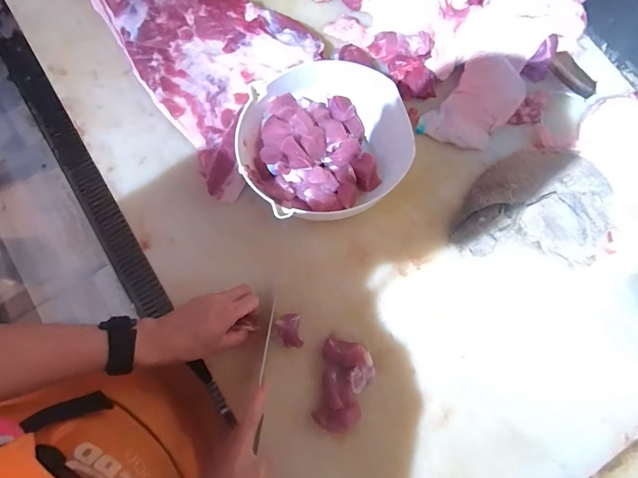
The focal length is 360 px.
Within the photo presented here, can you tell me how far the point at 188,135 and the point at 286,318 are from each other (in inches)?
12.49

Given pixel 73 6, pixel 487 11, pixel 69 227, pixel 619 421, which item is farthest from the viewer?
pixel 69 227

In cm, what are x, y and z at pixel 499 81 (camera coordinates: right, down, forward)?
(27.2, -23.7, 54.2)

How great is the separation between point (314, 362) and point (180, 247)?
0.255 metres

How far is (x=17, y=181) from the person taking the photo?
1.433m

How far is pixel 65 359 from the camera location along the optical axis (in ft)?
1.169

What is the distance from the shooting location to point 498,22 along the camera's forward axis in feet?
1.819

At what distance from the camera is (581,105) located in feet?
1.898

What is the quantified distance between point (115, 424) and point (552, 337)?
57.8cm

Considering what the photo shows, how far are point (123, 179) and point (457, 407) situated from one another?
1.930 ft

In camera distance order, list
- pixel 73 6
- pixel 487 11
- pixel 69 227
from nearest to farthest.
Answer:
pixel 487 11
pixel 73 6
pixel 69 227

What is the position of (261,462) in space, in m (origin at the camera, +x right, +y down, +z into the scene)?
(-0.059, 0.230, 0.369)

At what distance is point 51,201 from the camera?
1429 millimetres

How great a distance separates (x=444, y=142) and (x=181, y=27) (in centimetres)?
45.3

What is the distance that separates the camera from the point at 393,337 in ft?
1.640

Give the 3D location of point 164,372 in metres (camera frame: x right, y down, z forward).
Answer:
(-0.282, 0.244, 0.659)

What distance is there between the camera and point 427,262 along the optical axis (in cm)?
52.9

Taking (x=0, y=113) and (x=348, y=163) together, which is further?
(x=0, y=113)

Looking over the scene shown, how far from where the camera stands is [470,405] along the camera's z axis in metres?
0.498

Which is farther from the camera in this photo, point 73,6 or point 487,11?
point 73,6

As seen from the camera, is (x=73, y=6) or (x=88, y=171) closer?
(x=73, y=6)

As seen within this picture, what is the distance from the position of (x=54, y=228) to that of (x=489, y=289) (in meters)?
1.565

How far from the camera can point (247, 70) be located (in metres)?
0.540
